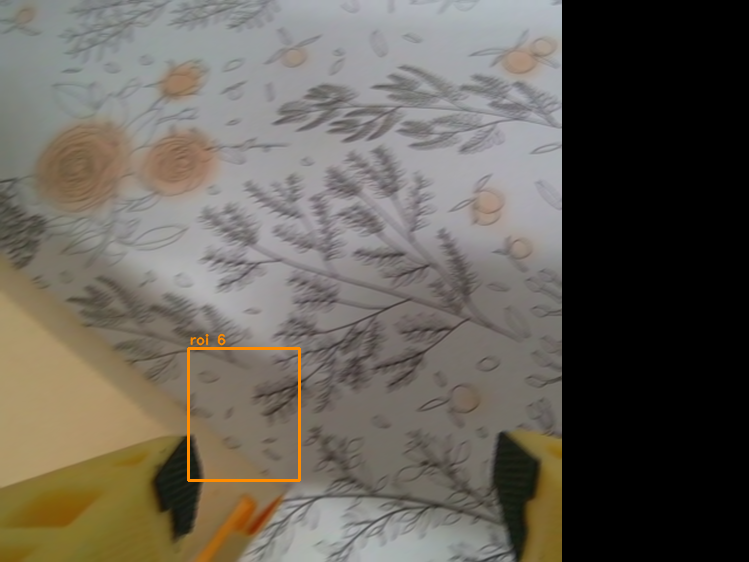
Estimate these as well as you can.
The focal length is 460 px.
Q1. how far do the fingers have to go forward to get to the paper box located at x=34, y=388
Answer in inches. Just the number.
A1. 1.7

